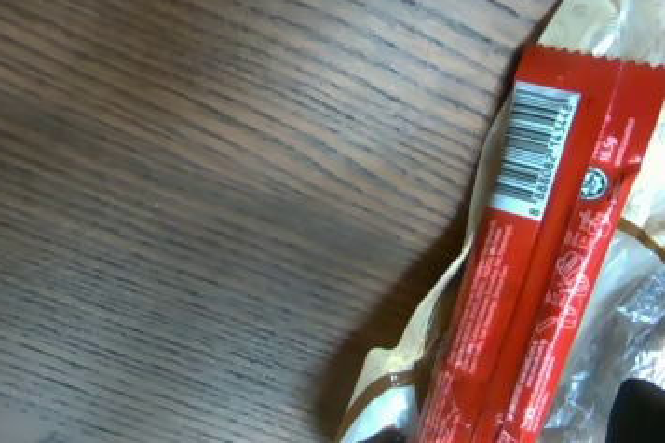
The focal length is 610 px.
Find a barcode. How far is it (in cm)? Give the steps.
Pixel: (544, 105)
Edge pixels: (516, 213), (548, 88)
Apparent span = √((548 - 516)² + (213 - 88)²) = 129 px
Physical span ≈ 3.2 cm
Distance from the camera = focal length · physical span / apparent span = 610 · 3.2 / 129 = 15.1 cm
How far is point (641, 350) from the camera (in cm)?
15.6
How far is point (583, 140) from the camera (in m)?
0.144
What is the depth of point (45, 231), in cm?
16.3
